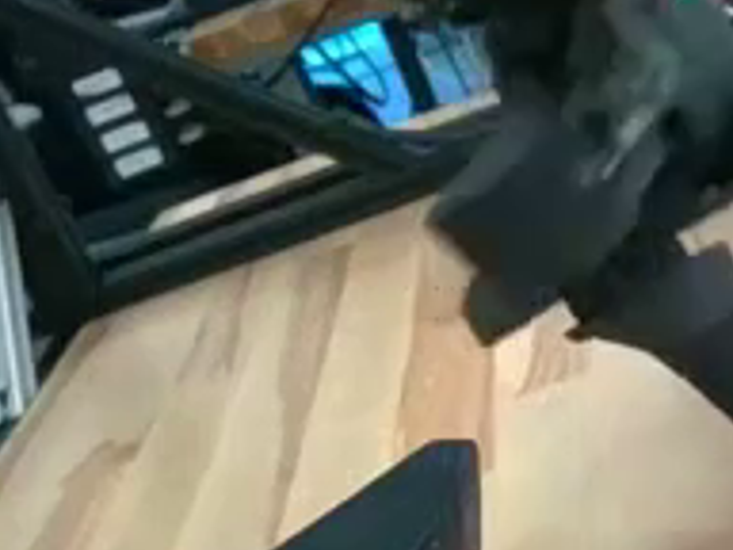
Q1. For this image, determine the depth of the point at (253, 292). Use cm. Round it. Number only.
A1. 74

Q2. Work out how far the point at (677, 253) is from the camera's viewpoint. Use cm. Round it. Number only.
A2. 35

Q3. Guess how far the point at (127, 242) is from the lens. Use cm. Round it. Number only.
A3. 84

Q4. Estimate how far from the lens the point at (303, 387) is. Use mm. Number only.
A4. 592

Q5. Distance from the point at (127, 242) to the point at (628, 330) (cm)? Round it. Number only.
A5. 54

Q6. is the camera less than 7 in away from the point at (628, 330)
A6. No.

